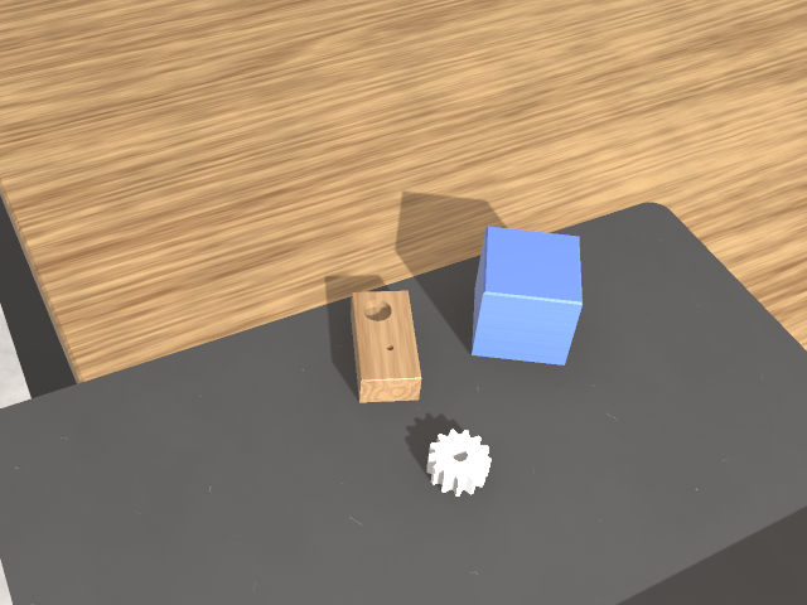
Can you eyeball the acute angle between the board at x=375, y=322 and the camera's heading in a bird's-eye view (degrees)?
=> 11
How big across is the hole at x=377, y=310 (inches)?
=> 0.7
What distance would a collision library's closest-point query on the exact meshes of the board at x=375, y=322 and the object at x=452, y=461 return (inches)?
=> 1.3
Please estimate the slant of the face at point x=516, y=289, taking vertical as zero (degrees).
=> 88
